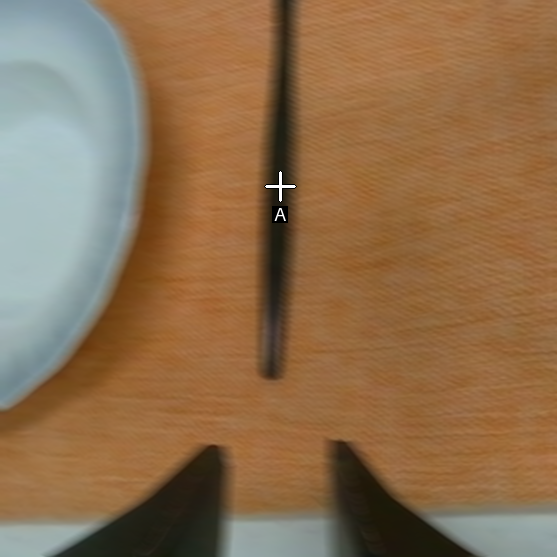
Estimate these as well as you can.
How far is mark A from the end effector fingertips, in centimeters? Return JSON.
{"answer_cm": 11.9}
